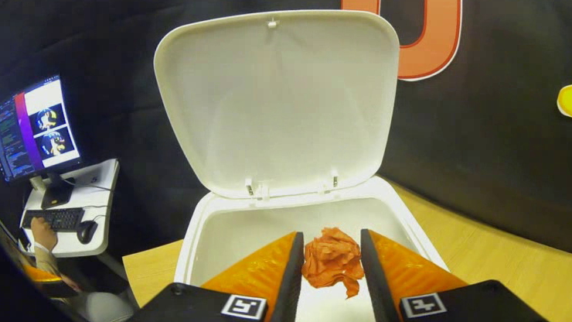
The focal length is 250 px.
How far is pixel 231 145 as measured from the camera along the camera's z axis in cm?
23.4

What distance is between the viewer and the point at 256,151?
0.789ft

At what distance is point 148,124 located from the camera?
0.874 metres

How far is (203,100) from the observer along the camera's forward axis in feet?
0.649

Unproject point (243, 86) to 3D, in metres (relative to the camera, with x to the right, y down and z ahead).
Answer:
(-0.036, -0.067, 0.191)

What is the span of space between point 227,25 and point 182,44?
0.040m

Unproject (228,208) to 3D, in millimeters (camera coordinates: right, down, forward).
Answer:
(-66, 62, 274)

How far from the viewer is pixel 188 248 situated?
0.223 m

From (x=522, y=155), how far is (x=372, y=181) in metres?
0.313

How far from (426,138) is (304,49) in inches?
13.58

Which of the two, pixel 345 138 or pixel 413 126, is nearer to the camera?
pixel 345 138

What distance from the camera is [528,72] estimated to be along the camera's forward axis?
0.696ft

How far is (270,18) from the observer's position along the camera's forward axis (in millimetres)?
151

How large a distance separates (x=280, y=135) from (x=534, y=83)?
387 millimetres

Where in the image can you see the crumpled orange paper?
(331,260)

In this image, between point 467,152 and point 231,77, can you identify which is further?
point 467,152

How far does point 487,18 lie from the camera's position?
217mm
